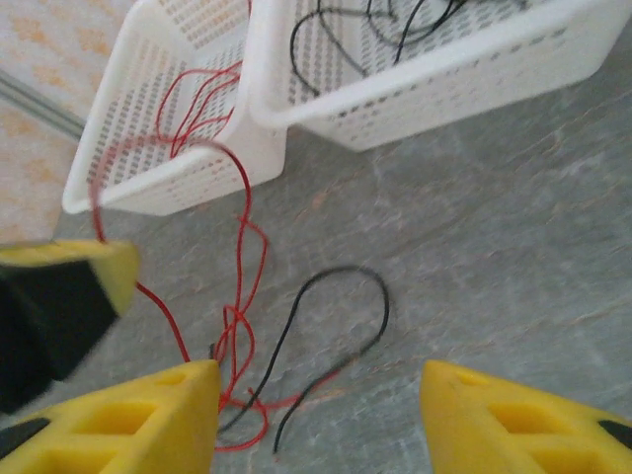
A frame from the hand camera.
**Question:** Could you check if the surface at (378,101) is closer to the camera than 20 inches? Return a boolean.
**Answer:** True

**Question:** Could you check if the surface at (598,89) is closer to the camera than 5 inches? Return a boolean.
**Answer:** False

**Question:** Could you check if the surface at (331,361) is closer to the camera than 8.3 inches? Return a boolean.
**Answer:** False

